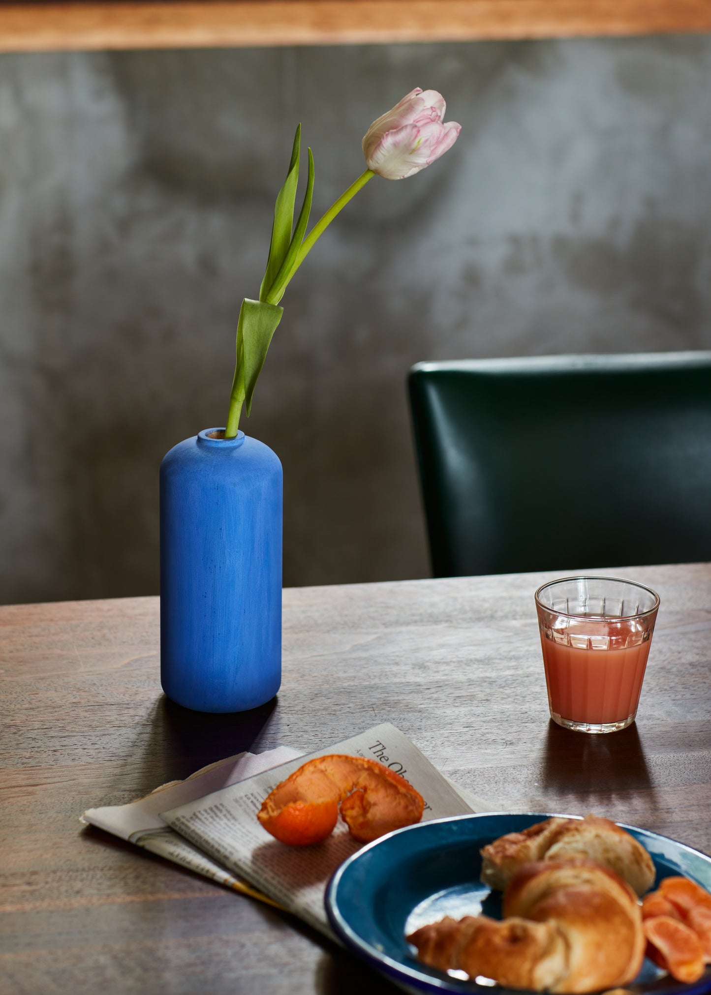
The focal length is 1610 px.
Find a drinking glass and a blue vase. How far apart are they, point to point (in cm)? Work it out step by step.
Drinking glass: pixel (596, 649), depth ≈ 105.8 cm
Blue vase: pixel (220, 572), depth ≈ 106.7 cm
Offset across the image ≈ 25.2 cm
Depth offset = 106.7 − 105.8 = 0.9 cm
Total distance = √(offset across the image² + depth offset²) = √(25.2² + 0.9²) = 25.2 cm
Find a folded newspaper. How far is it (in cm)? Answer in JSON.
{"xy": [243, 843], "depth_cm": 90.7}
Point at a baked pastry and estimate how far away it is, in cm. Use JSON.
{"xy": [569, 847], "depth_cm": 82.1}
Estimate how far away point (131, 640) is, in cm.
122.5
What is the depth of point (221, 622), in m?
1.07
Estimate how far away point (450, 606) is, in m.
1.30
